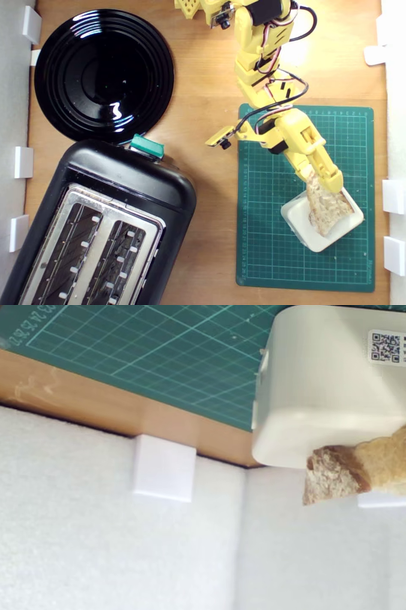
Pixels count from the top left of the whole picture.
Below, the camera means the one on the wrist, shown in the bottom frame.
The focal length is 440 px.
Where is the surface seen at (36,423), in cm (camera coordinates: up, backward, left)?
(3.3, -44.5, 16.0)

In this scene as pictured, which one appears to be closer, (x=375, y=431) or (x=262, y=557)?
(x=375, y=431)

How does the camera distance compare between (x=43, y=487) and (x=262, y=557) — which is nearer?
(x=43, y=487)

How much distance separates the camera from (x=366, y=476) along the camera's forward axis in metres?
0.218

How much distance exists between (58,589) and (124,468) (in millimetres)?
137

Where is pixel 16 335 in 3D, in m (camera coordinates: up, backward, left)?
(0.077, -0.296, 0.118)

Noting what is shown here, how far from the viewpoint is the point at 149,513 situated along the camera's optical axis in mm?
507

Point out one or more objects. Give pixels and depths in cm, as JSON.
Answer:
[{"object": "foam wall", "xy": [43, 572], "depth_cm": 43.4}]

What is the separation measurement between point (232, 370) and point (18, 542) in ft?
0.863

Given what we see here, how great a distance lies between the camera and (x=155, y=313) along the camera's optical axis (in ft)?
0.816

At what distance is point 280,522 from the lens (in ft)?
1.778

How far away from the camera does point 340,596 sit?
17.83 inches

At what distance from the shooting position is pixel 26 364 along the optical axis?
34.9cm

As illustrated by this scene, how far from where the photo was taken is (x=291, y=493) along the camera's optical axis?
54.0 cm

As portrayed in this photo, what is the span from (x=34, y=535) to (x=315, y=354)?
330 millimetres

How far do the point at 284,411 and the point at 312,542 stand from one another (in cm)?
31.7

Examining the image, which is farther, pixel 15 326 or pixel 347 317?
pixel 15 326

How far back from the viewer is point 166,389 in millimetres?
354
